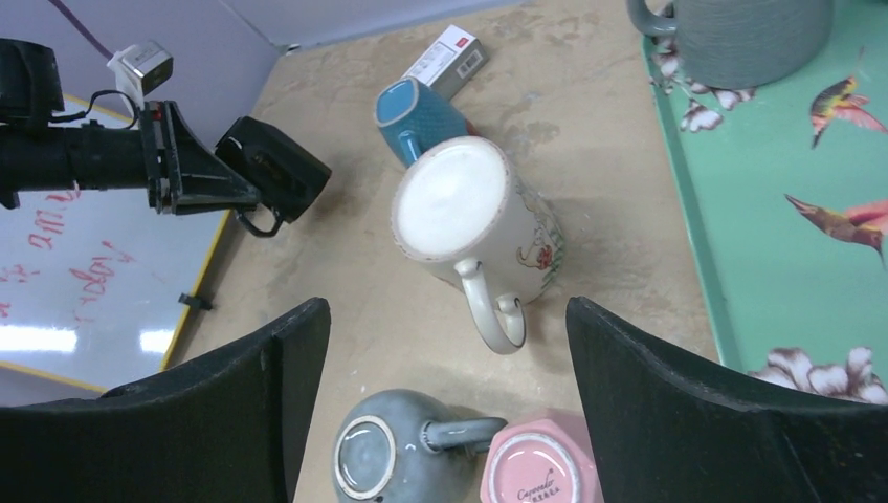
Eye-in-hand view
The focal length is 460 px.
Q1. Advancing 100 mm: do the gripper fingertips pass the green floral tray at (778, 146)?
A1. no

Q2. How must the green floral tray at (778, 146) translate in the camera frame (left/right, up/down, forward/back) to arrive where the grey mug at (748, 41) is? Report lengths in mm.
A2. left by 28 mm, up by 70 mm and back by 10 mm

Q3. If the blue mug at (420, 121) stays put, does the gripper need to shift left to align with it?
A3. yes

Q4. Which way does the blue mug at (420, 121) have to go in the picture to reach the grey mug at (748, 41)? Up or down?
A4. up

